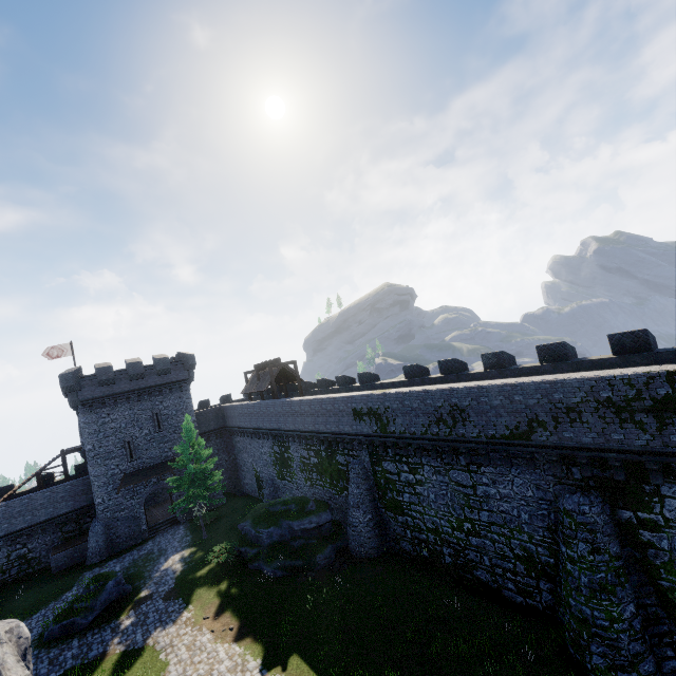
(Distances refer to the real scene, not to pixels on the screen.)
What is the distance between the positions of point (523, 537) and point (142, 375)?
1356 inches

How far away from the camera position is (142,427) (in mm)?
34219

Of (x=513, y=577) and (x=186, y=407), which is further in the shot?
(x=186, y=407)

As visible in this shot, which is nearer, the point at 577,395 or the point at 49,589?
the point at 577,395

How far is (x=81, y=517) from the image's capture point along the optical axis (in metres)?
32.9

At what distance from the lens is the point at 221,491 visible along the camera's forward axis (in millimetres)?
37656

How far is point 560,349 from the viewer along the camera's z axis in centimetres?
1641

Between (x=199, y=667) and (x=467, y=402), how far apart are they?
1769cm

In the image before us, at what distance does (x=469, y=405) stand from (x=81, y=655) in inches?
965

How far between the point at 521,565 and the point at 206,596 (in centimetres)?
1861

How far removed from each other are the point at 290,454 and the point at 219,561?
9.39 metres

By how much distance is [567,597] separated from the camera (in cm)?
1269

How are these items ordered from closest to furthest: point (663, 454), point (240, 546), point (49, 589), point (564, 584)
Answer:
point (663, 454) < point (564, 584) < point (240, 546) < point (49, 589)

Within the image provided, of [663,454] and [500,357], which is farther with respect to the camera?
[500,357]

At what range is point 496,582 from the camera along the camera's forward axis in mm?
16500

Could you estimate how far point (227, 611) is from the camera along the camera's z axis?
1953cm

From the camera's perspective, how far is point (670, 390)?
34.4ft

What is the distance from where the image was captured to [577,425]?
12547 millimetres

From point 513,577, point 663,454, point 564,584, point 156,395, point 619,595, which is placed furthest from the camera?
point 156,395

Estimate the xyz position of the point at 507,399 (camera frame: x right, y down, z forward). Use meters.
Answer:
(7.23, 2.63, 14.41)

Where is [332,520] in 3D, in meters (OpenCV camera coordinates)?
(-0.44, 13.69, 25.39)

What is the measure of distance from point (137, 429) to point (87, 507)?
8.60 metres

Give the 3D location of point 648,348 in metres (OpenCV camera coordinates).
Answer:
(12.81, 0.41, 13.97)
